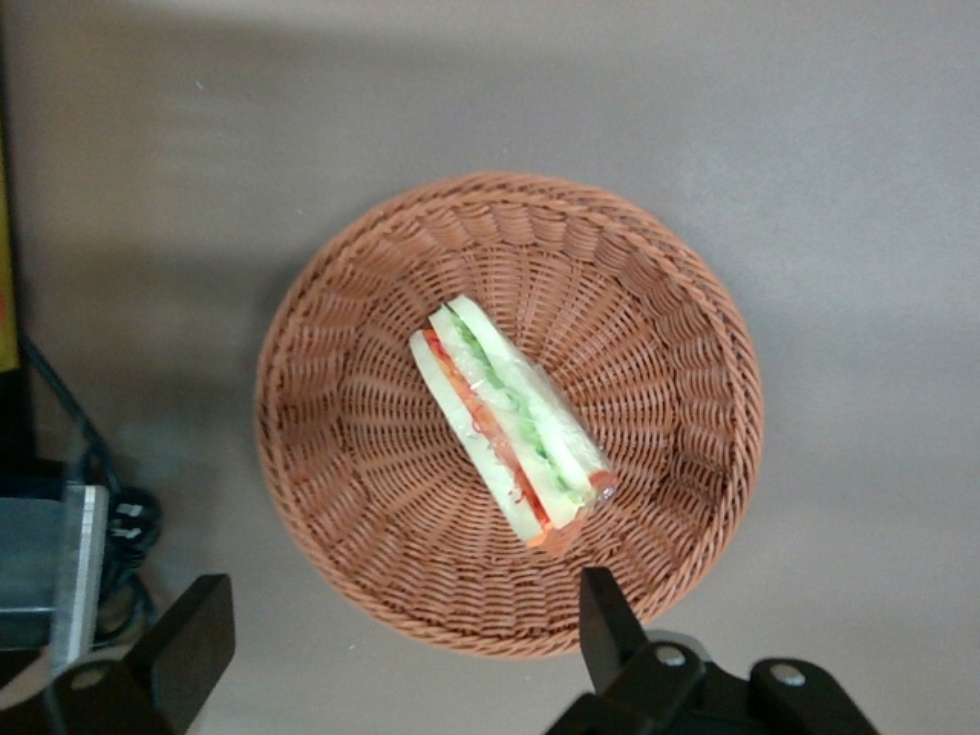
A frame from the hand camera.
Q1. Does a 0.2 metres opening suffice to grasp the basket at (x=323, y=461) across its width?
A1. No

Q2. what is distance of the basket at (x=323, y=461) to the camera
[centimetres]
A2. 38.3 centimetres

